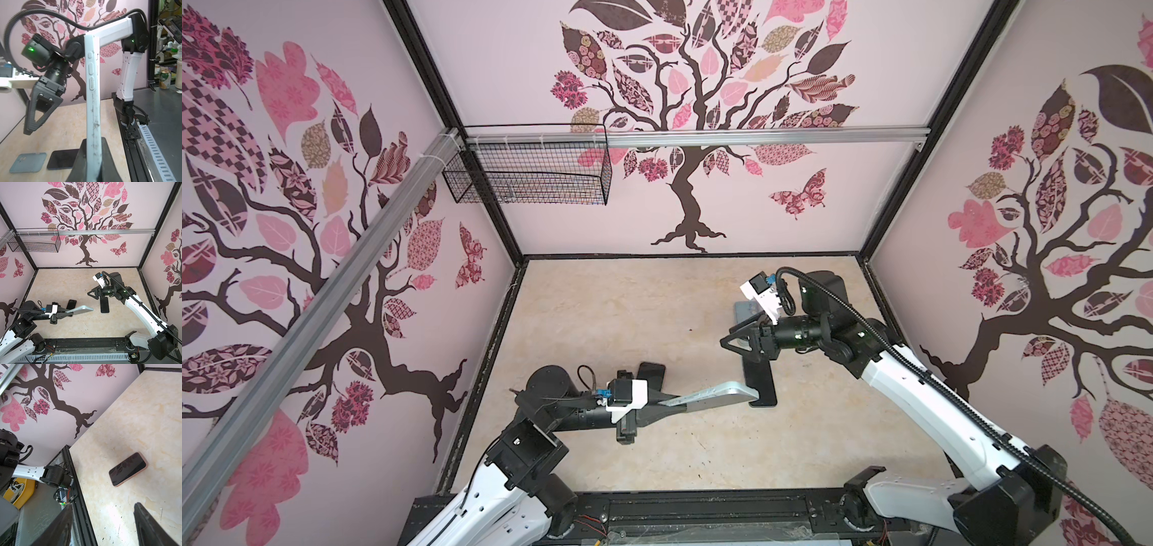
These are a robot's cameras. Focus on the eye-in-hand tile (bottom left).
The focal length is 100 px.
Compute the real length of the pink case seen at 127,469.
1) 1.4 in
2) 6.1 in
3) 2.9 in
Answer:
2)
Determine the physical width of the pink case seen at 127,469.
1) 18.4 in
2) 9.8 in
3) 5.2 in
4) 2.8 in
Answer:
4)
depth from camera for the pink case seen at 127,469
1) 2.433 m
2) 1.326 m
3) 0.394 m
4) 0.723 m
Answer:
3)
